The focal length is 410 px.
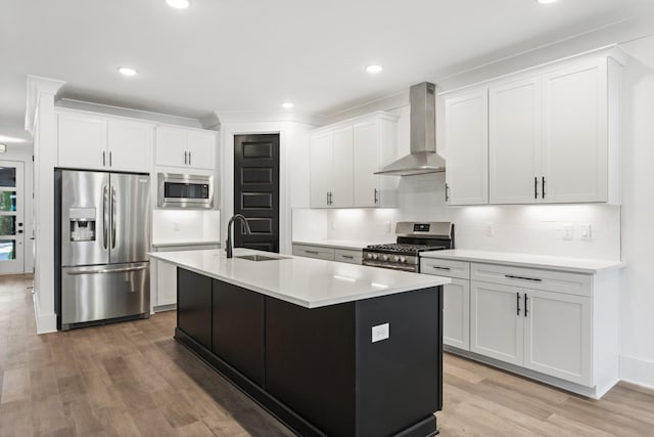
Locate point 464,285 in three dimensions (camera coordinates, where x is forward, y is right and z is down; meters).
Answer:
(3.52, 1.18, 0.57)

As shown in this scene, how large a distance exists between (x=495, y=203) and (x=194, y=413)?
2.86 metres

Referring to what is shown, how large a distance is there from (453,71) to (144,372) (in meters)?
3.92

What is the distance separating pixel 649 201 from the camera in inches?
118

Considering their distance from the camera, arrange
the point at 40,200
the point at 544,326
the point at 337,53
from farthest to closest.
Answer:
the point at 40,200
the point at 337,53
the point at 544,326

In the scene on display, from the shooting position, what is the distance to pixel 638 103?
305cm

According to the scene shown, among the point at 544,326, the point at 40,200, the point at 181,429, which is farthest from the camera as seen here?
the point at 40,200

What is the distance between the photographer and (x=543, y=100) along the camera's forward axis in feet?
10.6

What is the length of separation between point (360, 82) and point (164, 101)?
2.52 meters

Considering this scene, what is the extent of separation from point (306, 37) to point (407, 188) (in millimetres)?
2155

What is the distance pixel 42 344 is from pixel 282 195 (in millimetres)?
3135

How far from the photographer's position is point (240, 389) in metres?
2.94

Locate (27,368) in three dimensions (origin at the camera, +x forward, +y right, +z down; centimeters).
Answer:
(336, -246, 123)

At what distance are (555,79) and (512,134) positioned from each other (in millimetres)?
507

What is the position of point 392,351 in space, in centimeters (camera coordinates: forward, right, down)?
(219, 35, 71)

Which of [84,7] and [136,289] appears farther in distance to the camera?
[136,289]

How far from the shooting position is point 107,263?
4.73 m

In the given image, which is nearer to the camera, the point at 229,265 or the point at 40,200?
the point at 229,265

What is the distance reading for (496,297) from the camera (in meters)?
3.29

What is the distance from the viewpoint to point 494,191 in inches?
141

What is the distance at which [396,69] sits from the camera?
4.05 metres

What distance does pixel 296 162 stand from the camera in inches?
226

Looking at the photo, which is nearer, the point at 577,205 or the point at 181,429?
the point at 181,429
